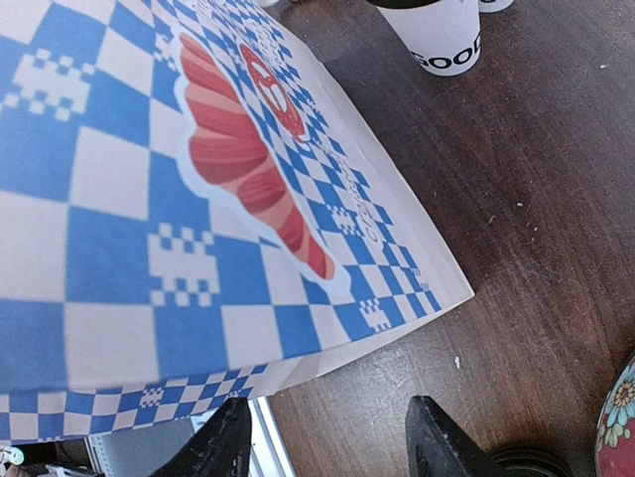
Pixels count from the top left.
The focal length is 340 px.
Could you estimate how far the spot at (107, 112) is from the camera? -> Approximately 0.059 m.
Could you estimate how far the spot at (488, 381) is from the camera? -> Approximately 0.208 m.
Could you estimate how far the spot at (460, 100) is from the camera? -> Approximately 0.252 m.
